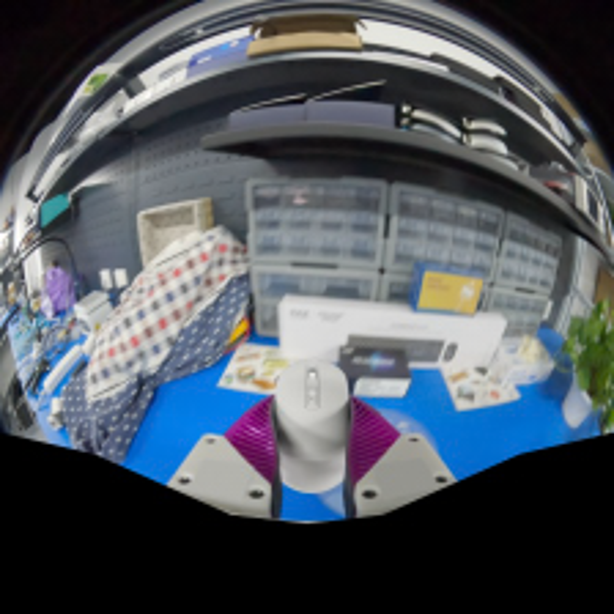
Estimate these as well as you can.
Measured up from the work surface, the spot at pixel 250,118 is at 50.7 centimetres.
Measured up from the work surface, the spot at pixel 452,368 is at 0.0 centimetres.
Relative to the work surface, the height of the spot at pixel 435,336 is 8.9 centimetres.
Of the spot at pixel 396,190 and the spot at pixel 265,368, the spot at pixel 265,368 is lower.
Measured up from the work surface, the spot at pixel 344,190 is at 35.9 centimetres.
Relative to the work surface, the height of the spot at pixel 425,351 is 5.1 centimetres.
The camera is 35.5 centimetres above the work surface.
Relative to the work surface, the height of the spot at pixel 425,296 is 18.1 centimetres.
